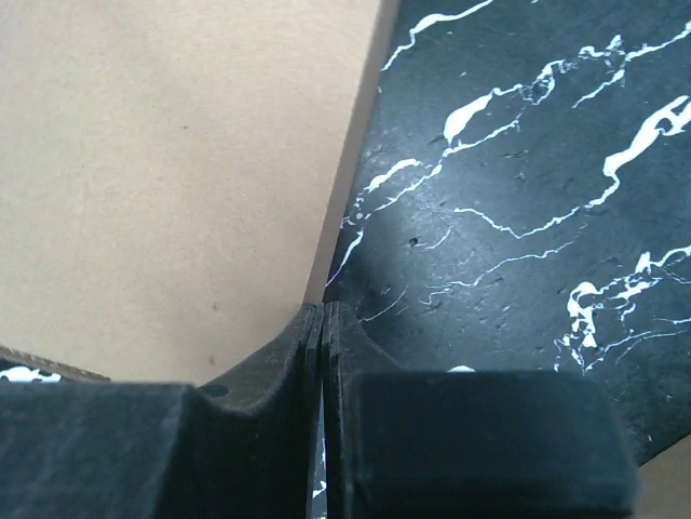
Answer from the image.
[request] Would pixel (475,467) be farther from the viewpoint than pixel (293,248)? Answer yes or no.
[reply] no
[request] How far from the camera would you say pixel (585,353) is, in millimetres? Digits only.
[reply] 200
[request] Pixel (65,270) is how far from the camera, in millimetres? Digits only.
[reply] 161
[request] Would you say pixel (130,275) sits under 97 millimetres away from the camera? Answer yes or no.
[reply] no
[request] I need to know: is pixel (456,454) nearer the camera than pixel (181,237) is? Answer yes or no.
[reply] yes
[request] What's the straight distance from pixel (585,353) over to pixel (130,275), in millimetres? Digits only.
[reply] 204
